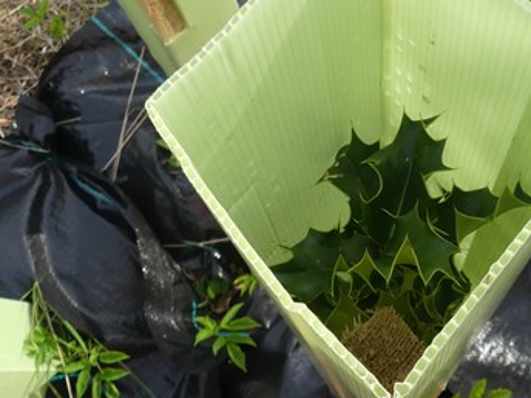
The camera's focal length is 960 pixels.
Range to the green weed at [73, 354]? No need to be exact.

Its depth is about 74 centimeters.

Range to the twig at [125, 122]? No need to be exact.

Its depth is about 87 centimeters.

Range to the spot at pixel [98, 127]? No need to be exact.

Its depth is about 87 centimeters.

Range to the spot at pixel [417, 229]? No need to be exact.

Its depth is about 64 centimeters.

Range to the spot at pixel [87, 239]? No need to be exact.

Its depth is about 79 centimeters.

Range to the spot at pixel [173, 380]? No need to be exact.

Its depth is about 78 centimeters.

